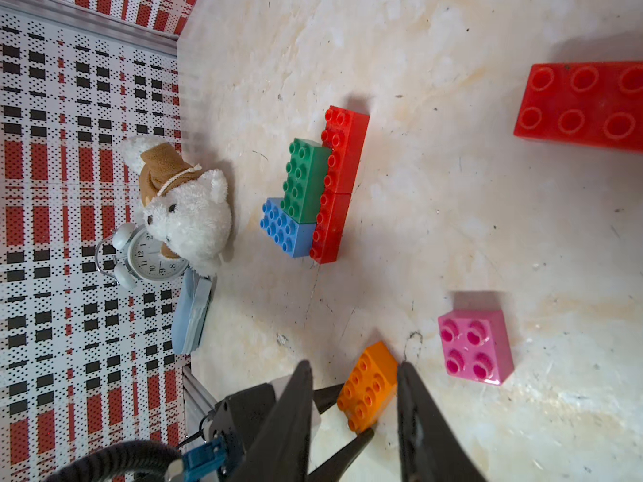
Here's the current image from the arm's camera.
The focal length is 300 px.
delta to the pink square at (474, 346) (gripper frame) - right: 6.9 cm, then down: 4.6 cm, then forward: 5.3 cm
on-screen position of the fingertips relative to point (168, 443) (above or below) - above
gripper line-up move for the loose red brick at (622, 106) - right: 11.0 cm, then up: 7.0 cm
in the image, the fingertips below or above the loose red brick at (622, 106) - below
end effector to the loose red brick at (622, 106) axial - 6.3 cm
